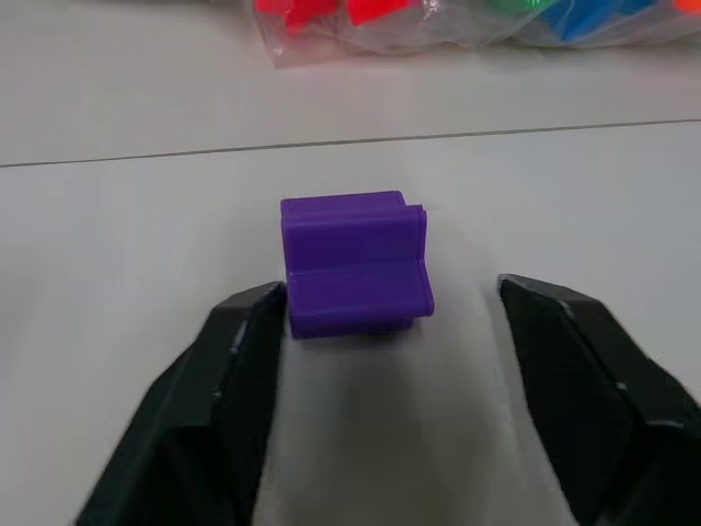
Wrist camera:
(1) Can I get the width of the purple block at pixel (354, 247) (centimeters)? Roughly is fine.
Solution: about 3 centimeters
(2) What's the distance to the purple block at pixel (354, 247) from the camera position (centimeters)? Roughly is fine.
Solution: about 9 centimeters
